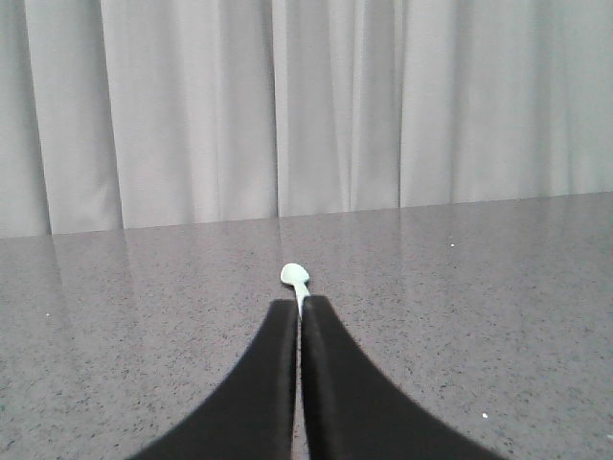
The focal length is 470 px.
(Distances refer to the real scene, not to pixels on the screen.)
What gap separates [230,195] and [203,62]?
0.762 feet

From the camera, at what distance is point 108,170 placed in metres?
0.82

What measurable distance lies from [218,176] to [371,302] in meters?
0.44

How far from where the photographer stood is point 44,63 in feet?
2.49

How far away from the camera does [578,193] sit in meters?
0.93

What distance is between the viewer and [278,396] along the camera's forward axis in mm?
74

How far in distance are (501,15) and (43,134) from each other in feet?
2.68

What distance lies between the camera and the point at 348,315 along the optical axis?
464 millimetres

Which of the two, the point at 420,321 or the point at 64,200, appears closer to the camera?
the point at 420,321

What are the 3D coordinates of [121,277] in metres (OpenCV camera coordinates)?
(-0.224, 0.086, 0.604)

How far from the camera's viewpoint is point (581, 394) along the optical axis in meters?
0.33

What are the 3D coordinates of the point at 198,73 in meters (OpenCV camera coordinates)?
(-0.167, -0.233, 0.806)

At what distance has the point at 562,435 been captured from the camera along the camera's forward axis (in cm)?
29.4

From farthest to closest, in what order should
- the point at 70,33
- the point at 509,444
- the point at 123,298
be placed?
the point at 70,33, the point at 123,298, the point at 509,444

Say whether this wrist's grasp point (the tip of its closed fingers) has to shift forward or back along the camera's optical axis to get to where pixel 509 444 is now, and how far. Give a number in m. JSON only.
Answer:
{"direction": "forward", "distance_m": 0.170}

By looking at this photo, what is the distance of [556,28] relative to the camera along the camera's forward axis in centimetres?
88.0

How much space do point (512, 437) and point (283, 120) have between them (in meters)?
0.62

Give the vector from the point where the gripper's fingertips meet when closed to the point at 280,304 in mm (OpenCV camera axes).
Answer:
(-4, -8, -8)

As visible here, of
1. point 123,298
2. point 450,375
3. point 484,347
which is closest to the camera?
point 450,375

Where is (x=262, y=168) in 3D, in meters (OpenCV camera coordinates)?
(-0.062, -0.075, 0.851)

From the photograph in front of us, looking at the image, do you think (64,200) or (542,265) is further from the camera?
(64,200)

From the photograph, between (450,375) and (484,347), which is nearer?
(450,375)

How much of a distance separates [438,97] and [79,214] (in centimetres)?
66.1

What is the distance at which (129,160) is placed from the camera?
2.664ft

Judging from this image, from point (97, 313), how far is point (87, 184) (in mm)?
380

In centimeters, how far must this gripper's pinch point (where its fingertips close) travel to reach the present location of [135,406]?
27.5

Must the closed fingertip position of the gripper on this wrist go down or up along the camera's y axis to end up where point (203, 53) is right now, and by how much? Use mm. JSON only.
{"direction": "up", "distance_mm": 293}
